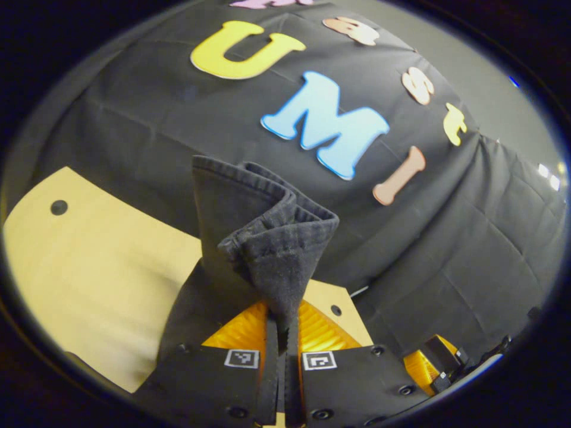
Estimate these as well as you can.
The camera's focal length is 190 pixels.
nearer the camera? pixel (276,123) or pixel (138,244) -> Pixel (138,244).
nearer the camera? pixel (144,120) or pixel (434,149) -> Pixel (144,120).
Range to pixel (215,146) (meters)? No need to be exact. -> 0.48 meters.
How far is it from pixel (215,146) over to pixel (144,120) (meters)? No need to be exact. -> 0.30 meters.
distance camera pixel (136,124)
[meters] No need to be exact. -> 0.41 meters.
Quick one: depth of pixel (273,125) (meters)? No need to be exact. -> 0.48 meters.
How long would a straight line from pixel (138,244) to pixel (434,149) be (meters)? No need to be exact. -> 1.06 meters.
